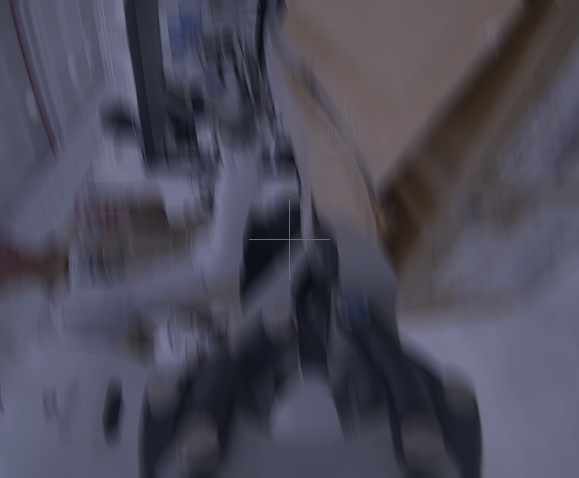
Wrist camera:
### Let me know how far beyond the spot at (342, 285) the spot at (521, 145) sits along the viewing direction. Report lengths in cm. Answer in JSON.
{"result_cm": 2.9}

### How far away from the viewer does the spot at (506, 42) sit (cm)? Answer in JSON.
{"result_cm": 9.8}

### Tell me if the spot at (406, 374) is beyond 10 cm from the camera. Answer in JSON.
{"result": false}

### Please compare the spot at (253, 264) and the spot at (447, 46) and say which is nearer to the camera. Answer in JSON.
{"result": "spot at (447, 46)"}

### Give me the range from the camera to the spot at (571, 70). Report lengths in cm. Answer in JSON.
{"result_cm": 9.4}

